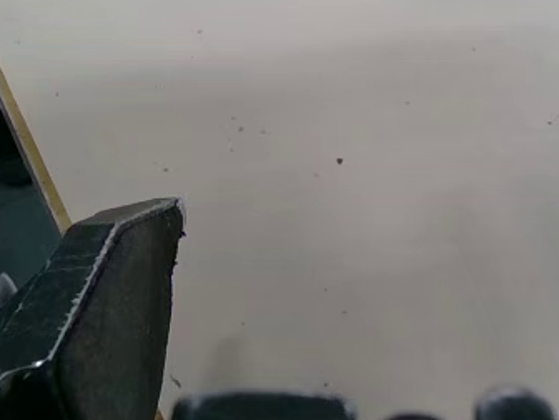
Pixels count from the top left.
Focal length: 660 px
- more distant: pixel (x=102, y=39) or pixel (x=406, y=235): pixel (x=102, y=39)
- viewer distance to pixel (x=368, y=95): 18.7 centimetres
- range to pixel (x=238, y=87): 18.3 centimetres
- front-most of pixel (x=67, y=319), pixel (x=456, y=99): pixel (x=67, y=319)
